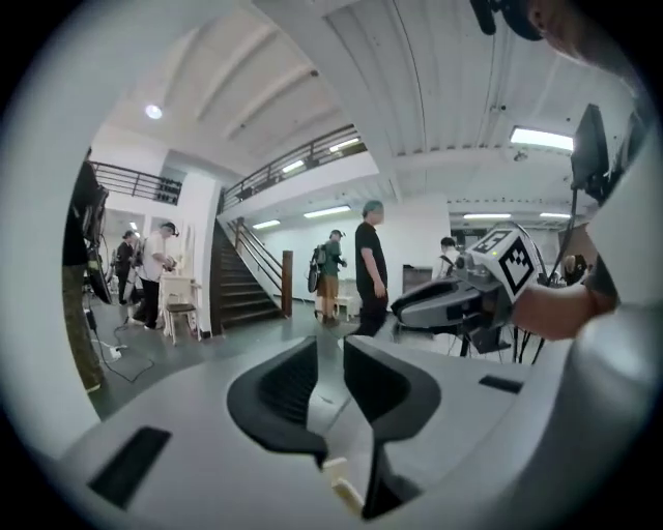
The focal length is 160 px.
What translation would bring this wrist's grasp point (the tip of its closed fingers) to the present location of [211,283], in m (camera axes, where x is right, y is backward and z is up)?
(-1.529, -1.643, -0.221)

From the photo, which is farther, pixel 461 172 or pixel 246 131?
pixel 246 131

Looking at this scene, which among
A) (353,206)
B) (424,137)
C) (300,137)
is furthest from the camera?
(300,137)

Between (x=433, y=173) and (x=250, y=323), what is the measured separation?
159.58 inches

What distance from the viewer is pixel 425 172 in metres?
2.220

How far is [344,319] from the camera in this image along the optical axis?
2.858 meters

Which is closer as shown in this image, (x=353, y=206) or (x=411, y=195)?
(x=411, y=195)

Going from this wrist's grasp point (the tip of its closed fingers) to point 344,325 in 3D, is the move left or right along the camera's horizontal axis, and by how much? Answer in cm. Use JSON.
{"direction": "right", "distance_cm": 25.6}

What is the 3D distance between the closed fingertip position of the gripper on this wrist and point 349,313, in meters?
3.039

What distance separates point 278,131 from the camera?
446.0 centimetres

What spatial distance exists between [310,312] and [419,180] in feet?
11.383

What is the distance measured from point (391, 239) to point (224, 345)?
3403mm

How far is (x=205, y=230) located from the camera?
1.649 m

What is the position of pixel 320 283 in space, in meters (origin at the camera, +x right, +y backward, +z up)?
(-0.143, -2.685, -0.364)

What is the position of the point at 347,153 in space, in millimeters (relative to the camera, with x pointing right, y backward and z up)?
(370, -2729, 2154)

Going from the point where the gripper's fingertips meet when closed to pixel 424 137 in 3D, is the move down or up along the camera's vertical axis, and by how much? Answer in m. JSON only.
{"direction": "up", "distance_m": 1.611}

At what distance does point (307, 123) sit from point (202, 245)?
202.39 inches

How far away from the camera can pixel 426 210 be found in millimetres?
2867

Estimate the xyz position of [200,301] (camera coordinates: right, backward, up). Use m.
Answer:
(-1.637, -1.639, -0.507)

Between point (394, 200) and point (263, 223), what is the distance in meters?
3.716

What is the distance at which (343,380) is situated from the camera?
44.69 inches

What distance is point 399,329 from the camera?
2761mm

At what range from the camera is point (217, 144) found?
4.174 metres

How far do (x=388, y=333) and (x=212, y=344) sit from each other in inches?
94.31

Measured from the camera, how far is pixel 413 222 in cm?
298.4

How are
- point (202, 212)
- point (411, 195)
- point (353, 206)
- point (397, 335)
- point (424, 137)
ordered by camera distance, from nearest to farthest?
point (424, 137)
point (202, 212)
point (397, 335)
point (411, 195)
point (353, 206)

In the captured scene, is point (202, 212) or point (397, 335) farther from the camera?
point (397, 335)
